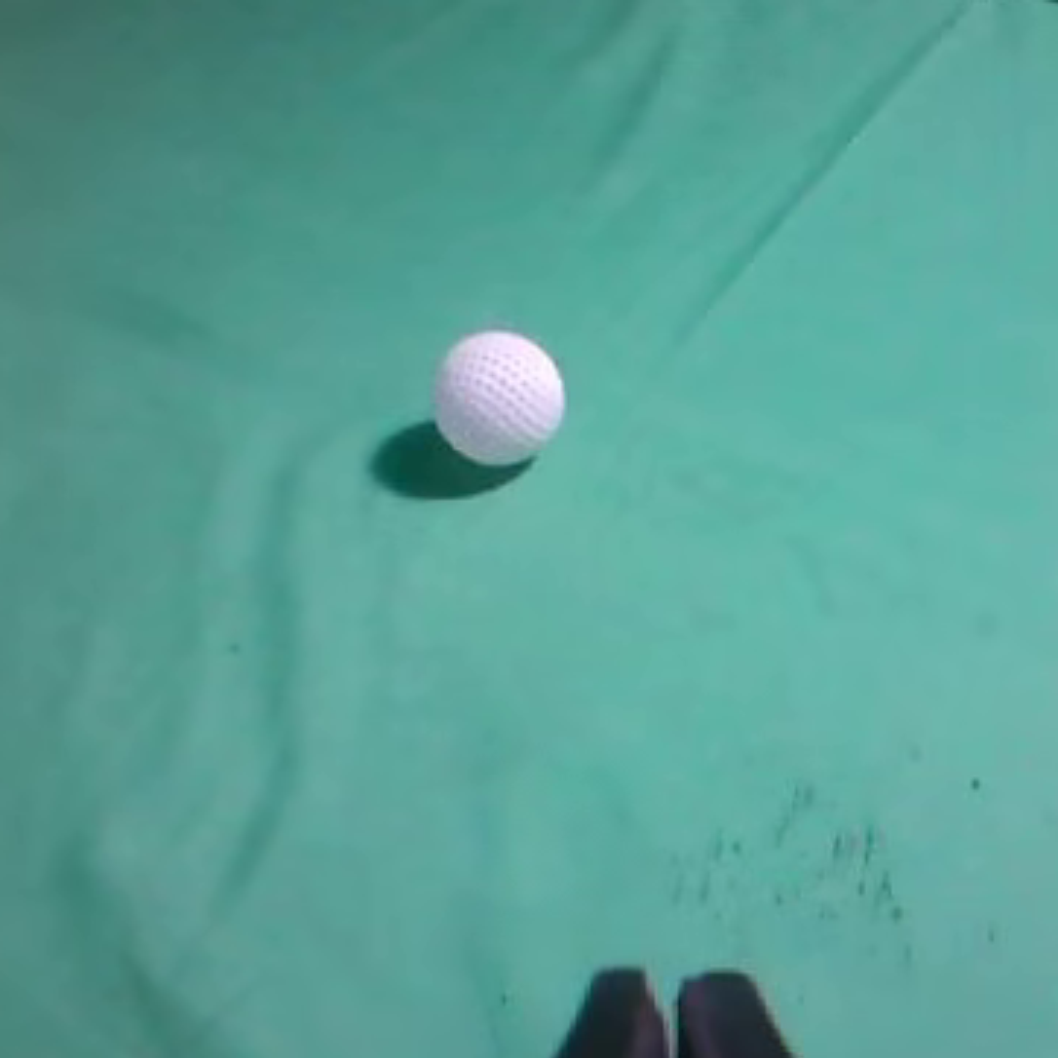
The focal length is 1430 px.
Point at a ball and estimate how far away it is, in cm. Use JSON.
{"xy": [498, 387], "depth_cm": 42.9}
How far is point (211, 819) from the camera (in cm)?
37.1
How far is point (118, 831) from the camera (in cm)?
36.9
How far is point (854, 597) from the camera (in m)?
0.41
